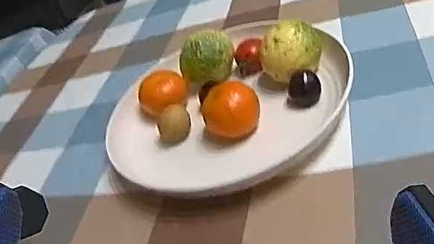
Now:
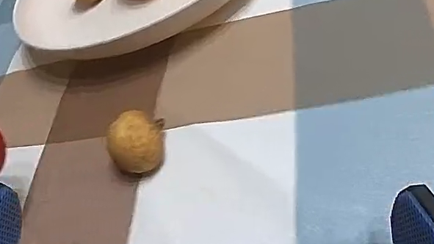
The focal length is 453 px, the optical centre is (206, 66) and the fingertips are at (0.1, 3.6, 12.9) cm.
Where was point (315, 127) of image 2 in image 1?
out of view
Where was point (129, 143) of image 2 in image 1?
out of view
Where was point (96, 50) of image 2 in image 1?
[189, 192]
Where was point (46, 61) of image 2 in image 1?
[137, 190]
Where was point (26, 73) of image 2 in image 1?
[115, 197]
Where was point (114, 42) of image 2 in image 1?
[207, 189]
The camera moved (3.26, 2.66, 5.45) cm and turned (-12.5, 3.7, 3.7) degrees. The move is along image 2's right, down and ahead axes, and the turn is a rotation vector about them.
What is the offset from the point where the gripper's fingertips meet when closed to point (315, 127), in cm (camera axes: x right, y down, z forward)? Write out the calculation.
Same point in image 1: out of view, so can't triangulate
Depth by eye: about 17.2 cm
Right of the camera: about 4.3 cm
Down from the camera: about 2.4 cm
Offset = (right, down, depth) - fingertips = (4.3, 2.4, 17.2) - (0.1, 3.6, 12.9) = (4.2, -1.2, 4.3) cm
Between the fingers? no
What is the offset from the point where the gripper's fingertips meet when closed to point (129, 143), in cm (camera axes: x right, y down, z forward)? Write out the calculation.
Same point in image 1: out of view, so can't triangulate
Depth by eye: about 17.4 cm
Right of the camera = (x - centre x) * depth / focal length = (129 - 206) * 17.4 / 453 = -3.0 cm
Down from the camera = (y - centre y) * depth / focal length = (143 - 66) * 17.4 / 453 = 3.0 cm
Offset = (right, down, depth) - fingertips = (-3.0, 3.0, 17.4) - (0.1, 3.6, 12.9) = (-3.1, -0.6, 4.5) cm
Between the fingers? no
